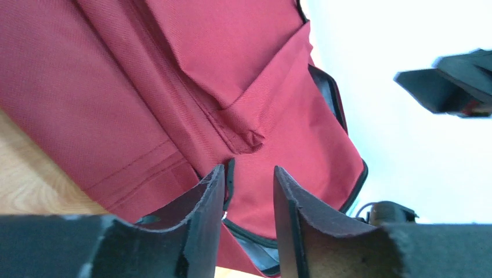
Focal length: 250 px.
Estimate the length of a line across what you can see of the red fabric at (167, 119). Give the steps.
Actual span ≈ 33.9 cm
Edge pixels: (13, 119), (335, 119)
Apparent span = 335 - 13 = 322 px
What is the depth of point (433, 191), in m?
0.67
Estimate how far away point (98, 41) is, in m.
0.16
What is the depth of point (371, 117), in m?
0.73
